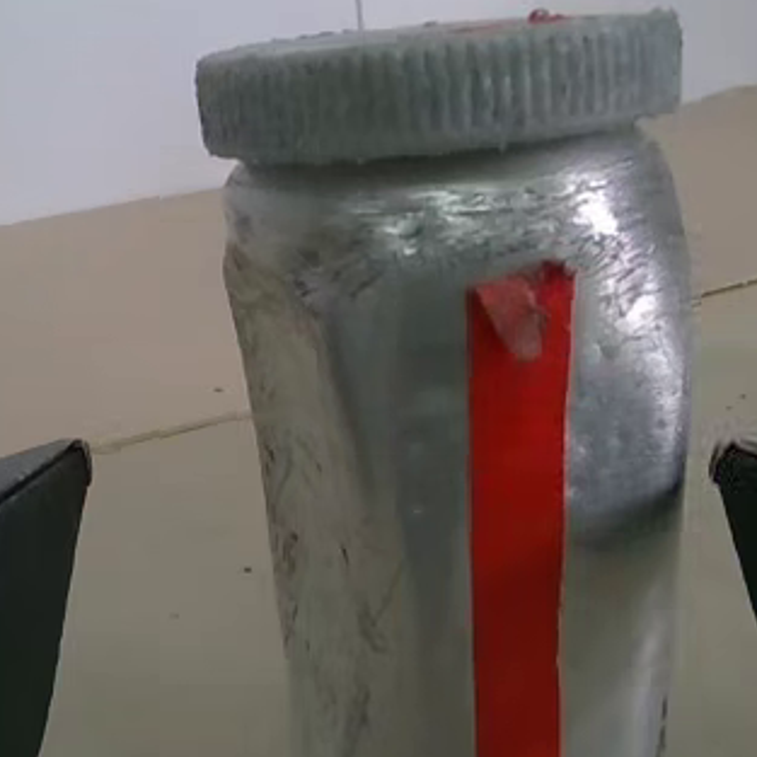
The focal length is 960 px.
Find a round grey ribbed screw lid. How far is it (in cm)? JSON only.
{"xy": [443, 76], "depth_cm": 8.1}
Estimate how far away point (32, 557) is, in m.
0.083
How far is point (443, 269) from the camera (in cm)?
8.4
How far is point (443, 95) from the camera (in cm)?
8.2
